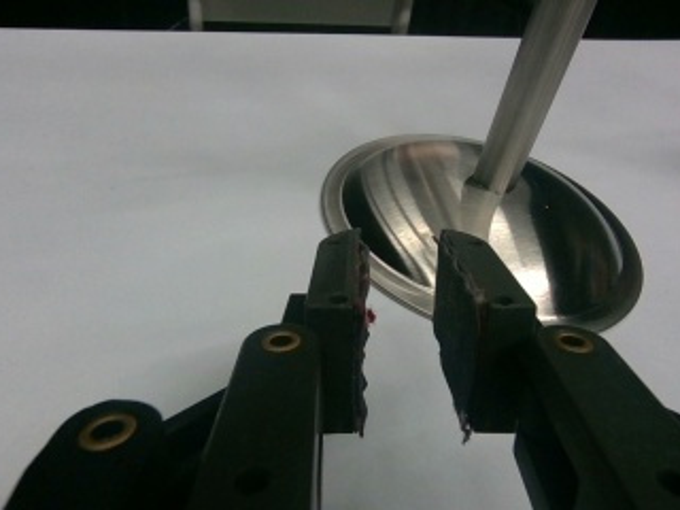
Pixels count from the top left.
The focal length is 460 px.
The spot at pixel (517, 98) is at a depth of seventeen centimetres.
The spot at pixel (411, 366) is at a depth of fifteen centimetres.
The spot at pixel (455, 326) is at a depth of nine centimetres.
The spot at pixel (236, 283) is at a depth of sixteen centimetres.
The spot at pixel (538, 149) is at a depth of twenty-eight centimetres.
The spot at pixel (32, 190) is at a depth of nineteen centimetres.
